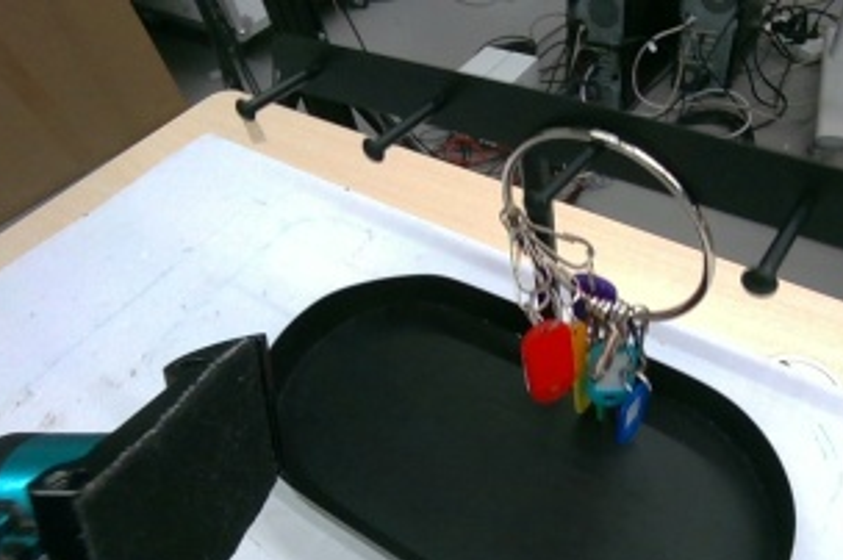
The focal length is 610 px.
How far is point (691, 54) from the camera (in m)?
1.588
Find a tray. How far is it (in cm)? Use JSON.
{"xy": [608, 544], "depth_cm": 29.7}
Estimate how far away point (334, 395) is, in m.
0.370
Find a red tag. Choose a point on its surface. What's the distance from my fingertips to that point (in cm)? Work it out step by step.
Where the fingertips would meet: pixel (546, 367), depth ≈ 11.2 cm
Red tag: pixel (544, 347), depth ≈ 24.9 cm
Forward = object depth − fingertip depth = 24.9 − 11.2 = 13.7 cm
Right of the fingertips ≈ 1.0 cm
Down from the fingertips ≈ 0.0 cm
Total distance = √(forward² + right² + down²) = √(13.7² + 1.0² + 0.0²) = 13.7 cm
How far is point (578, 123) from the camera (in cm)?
19.9
